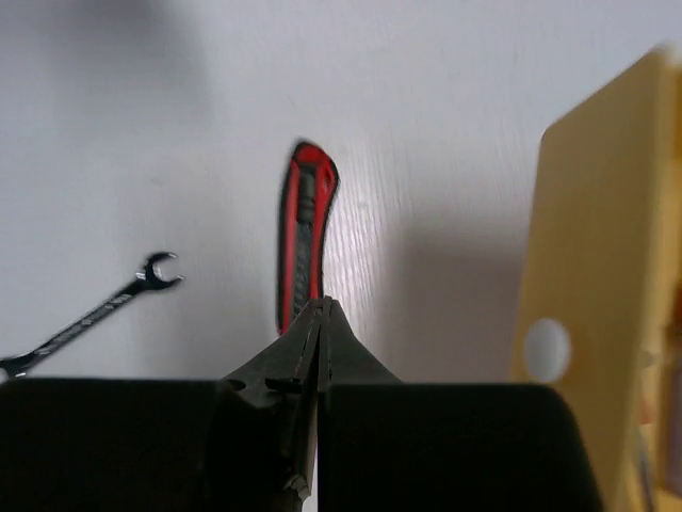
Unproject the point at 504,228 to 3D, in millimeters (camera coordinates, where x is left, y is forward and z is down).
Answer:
(-129, 328, -26)

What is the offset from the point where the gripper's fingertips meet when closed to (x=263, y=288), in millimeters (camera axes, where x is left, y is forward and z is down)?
(50, 156, 3)

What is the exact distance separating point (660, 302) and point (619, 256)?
0.016m

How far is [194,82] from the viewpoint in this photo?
1.003 ft

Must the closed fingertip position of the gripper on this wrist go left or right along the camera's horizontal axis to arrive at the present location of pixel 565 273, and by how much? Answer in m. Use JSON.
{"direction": "right", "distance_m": 0.082}

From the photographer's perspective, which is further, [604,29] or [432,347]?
[604,29]

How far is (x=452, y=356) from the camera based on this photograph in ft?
1.047

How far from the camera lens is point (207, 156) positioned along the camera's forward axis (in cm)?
30.5

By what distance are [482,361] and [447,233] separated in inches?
4.03

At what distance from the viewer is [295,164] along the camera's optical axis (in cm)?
29.6

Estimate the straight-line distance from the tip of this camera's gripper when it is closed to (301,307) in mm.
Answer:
145

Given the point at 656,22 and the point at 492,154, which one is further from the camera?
the point at 656,22

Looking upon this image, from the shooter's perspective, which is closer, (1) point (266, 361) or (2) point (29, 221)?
(1) point (266, 361)

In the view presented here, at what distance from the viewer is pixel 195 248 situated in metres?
0.301

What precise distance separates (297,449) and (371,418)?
0.035m

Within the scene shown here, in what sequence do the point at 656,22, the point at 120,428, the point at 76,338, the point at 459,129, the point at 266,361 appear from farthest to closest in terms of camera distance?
1. the point at 656,22
2. the point at 459,129
3. the point at 76,338
4. the point at 266,361
5. the point at 120,428

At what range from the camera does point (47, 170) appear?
11.48 inches

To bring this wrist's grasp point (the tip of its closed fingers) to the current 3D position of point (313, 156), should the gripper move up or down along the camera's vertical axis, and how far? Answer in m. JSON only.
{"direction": "up", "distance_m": 0.092}

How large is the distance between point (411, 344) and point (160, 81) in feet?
0.882

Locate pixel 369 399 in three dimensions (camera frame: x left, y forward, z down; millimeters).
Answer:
(-2, 33, 11)

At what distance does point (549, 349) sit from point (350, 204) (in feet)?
0.666

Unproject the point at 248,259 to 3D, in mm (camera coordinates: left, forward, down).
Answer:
(67, 305, -2)

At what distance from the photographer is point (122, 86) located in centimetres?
30.0

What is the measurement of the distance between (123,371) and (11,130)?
0.612 ft

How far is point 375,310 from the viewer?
0.314 m

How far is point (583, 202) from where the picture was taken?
138 mm

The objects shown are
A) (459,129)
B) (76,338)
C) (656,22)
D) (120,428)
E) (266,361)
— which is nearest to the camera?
(120,428)
